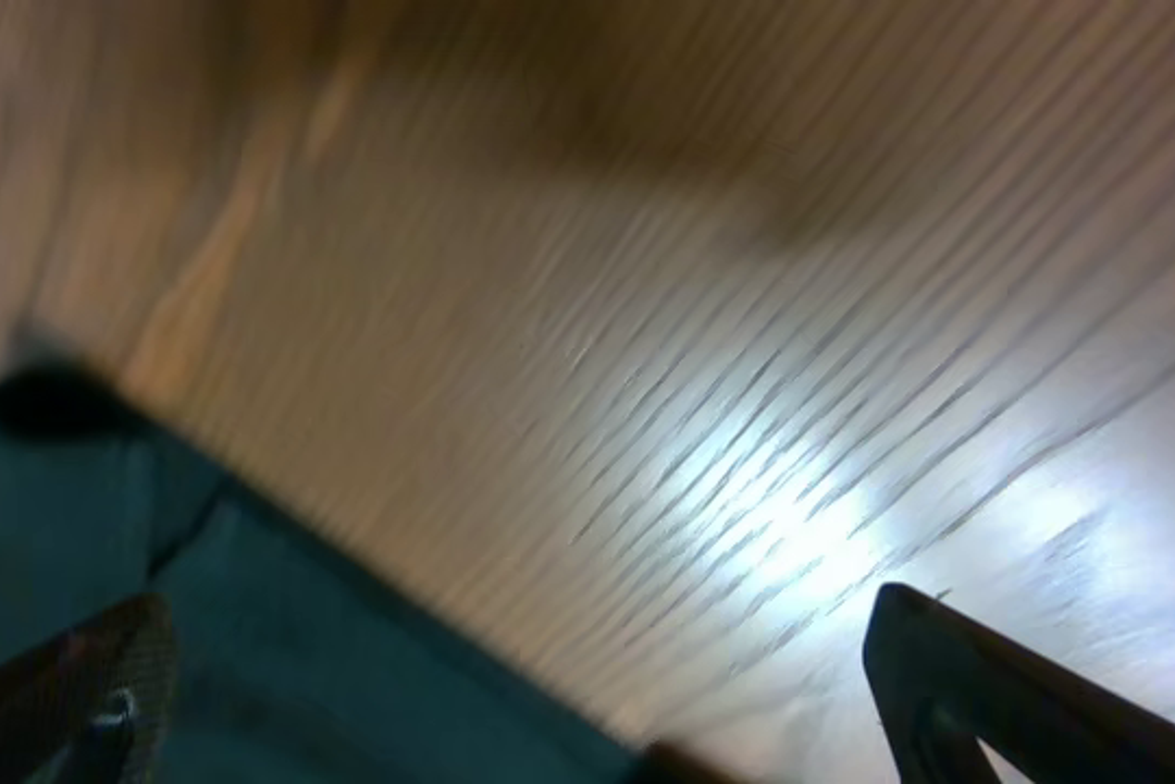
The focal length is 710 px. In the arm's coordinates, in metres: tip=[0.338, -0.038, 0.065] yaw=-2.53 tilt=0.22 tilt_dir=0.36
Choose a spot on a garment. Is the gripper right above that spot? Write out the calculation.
Garment: pixel (334, 689)
Going straight down, the gripper lands at: (584, 419)
Gap right in the picture ≈ -0.074 m
Gap up in the picture ≈ -0.102 m
Picture right, in the arm's axes = (cos(yaw), sin(yaw)) = (cos(-2.53), sin(-2.53)) = (-0.819, -0.574)
Picture up, in the arm's axes = (-sin(yaw), cos(yaw)) = (0.574, -0.819)
Move = gap right × picture right + gap up × picture up = -0.074 × (-0.819, -0.574) + (-0.102) × (0.574, -0.819) = (0.002, 0.126) m
New position = tip + move = (0.338, -0.038) + (0.002, 0.126) = (0.340, 0.088) m
Distance to move = √(0.002² + 0.126²) = 0.126 m
Lined up (within 0.02 m)? 0.126 ≥ 0.02, so no
